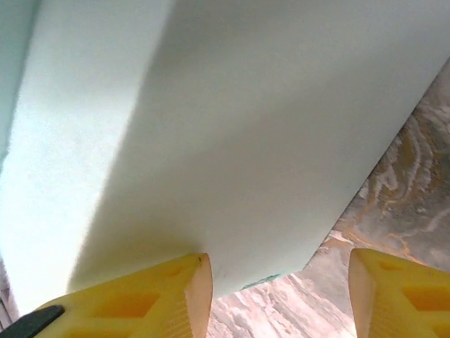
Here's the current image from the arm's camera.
Input: What lateral offset separates the box at pixel (257, 83) from the gripper's fingertips? Tell me briefly.
Output: Roughly 0.5cm left.
Input: Guess how far the box at pixel (257, 83) is from the lens. Tell me briefly.
Output: Looks like 7.2cm.
Input: wrist cam says up or down from the tool axis for the box at pixel (257, 83)? Tell me briefly.
Output: Direction: up.
